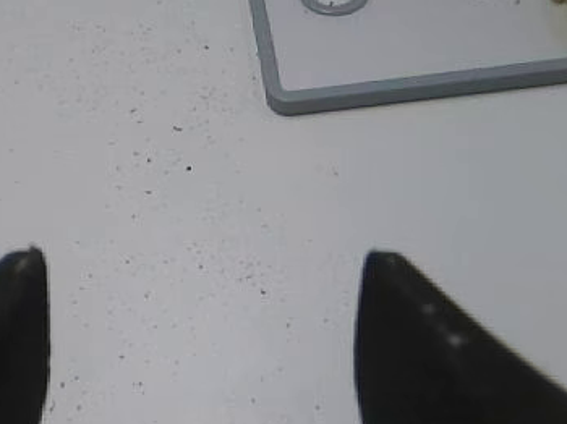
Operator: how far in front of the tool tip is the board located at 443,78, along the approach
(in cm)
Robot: 28.1
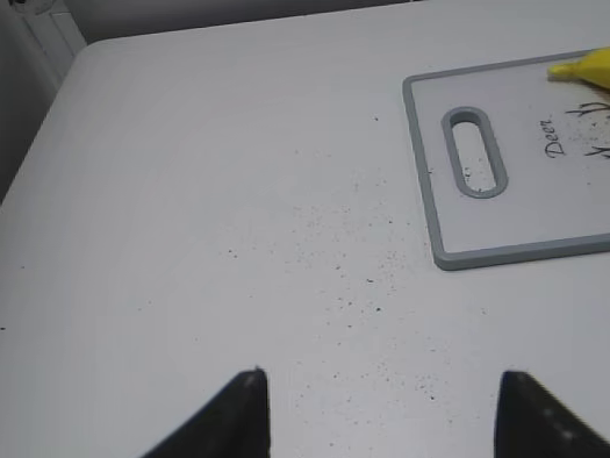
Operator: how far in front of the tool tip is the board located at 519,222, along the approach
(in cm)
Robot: 30.2
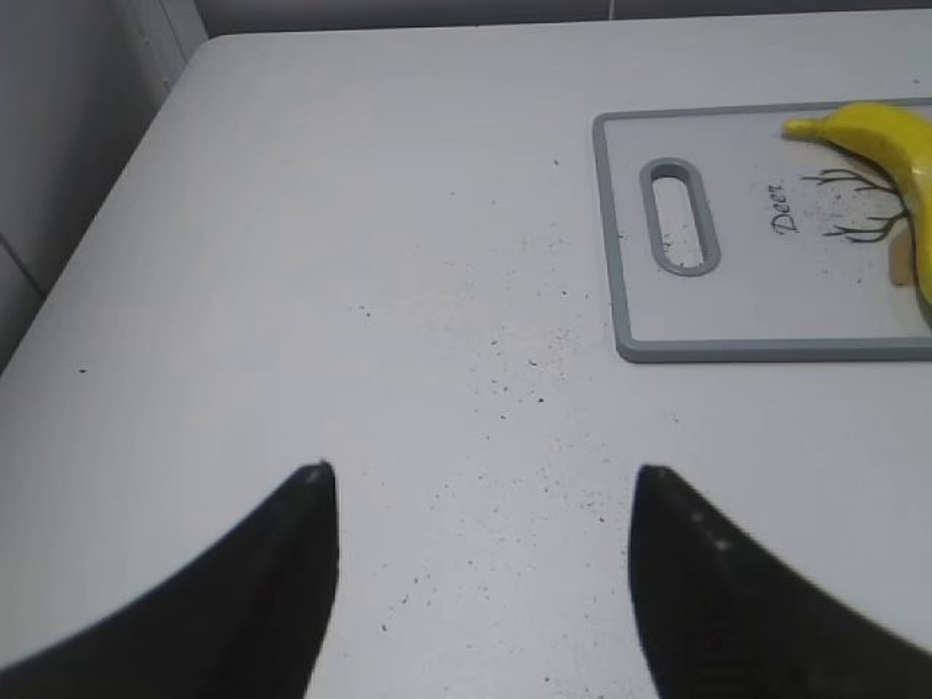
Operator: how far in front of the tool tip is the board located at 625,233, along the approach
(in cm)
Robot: 35.3
